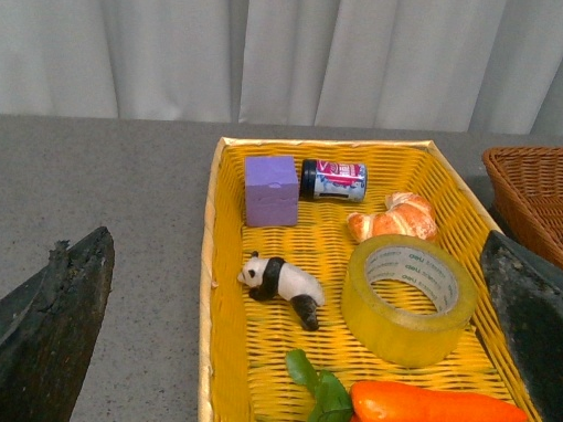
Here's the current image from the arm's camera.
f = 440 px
What's the hand-relative offset to the yellow basket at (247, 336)? Measure in cm. Round it.
1 left, 26 down and 18 forward
